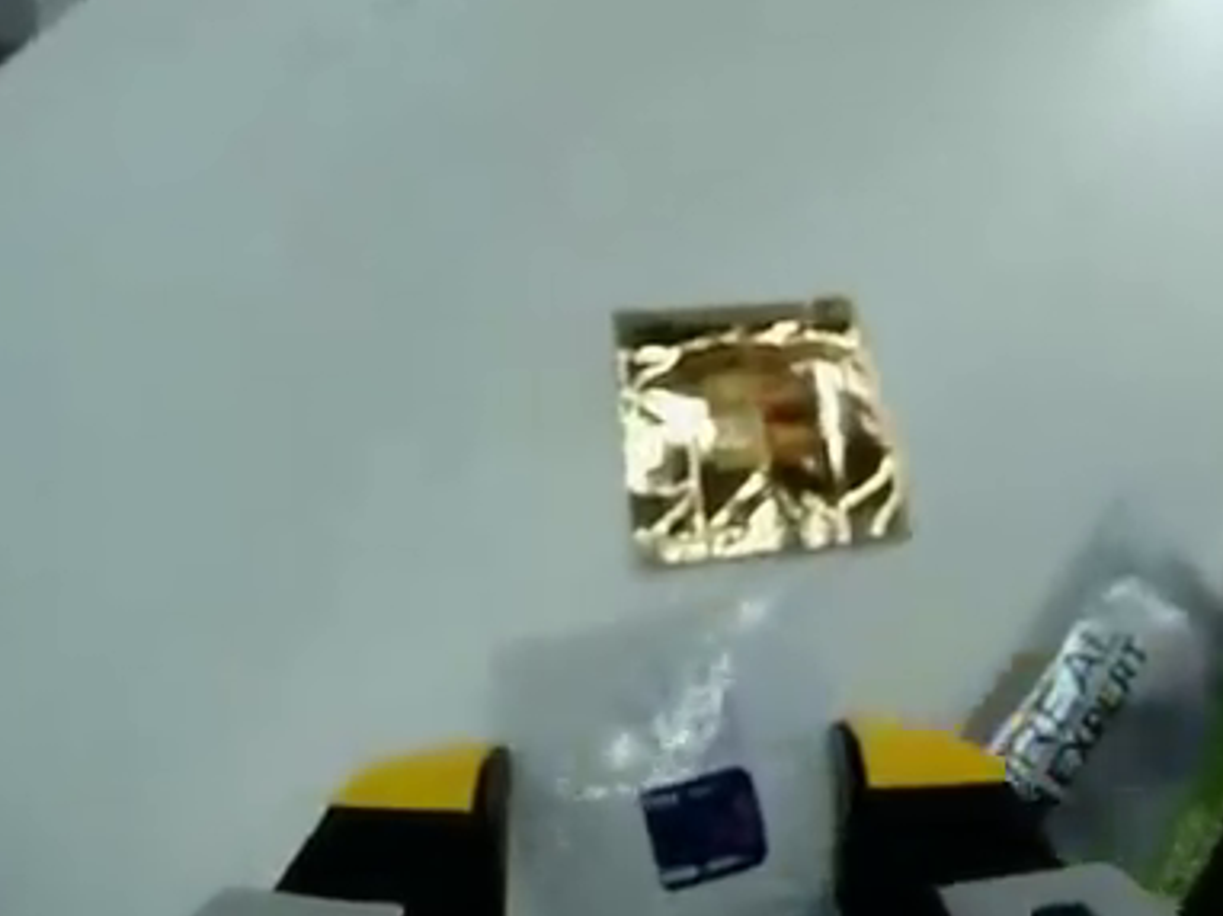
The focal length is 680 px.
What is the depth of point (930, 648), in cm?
13.0
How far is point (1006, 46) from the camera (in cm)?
23.8
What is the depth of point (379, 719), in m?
0.127
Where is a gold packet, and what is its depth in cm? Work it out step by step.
Location: (750, 408)
Endpoints: (624, 442), (885, 414)
Span in the image = sqrt((885 - 624)**2 + (442 - 414)**2) = 262 px
Physical span ~ 6.2 cm
Depth = focal length * physical span / span in the image = 680 * 6.2 / 262 = 16.1 cm
